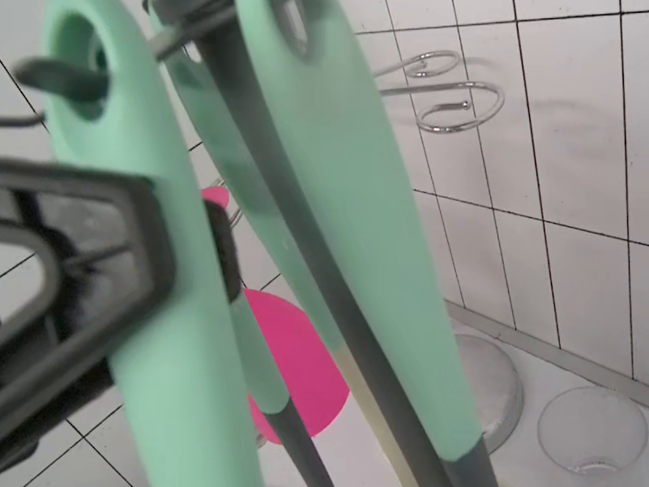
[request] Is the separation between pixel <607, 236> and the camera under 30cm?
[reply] no
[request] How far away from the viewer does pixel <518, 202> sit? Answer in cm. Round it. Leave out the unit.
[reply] 49
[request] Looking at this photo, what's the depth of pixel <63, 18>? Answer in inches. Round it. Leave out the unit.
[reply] 3
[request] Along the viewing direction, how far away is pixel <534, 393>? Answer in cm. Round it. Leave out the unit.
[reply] 50
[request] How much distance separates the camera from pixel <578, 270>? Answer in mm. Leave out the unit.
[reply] 469
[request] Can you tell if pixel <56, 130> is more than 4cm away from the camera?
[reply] yes
